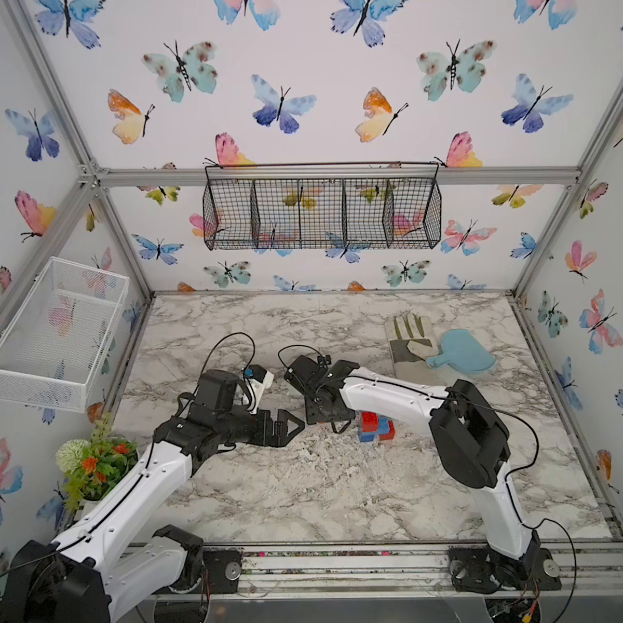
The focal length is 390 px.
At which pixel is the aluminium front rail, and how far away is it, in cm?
(371, 569), 76.4 cm
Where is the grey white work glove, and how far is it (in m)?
(418, 332), 1.123 m
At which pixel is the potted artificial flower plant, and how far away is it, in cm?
(92, 467), 69.1 cm
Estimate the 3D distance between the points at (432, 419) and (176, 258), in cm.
92.8
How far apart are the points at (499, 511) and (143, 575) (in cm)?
52.0
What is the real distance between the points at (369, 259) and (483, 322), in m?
0.384
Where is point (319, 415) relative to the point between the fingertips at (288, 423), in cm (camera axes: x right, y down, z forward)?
6.3, -0.8, 4.2
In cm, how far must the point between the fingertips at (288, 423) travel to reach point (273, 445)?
9.9
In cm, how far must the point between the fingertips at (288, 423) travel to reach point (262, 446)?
11.2
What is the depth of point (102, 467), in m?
0.707
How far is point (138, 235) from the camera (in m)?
1.111
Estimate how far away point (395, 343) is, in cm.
110.1
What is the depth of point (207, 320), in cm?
116.3
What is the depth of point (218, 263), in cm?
119.4
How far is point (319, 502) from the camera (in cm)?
84.0
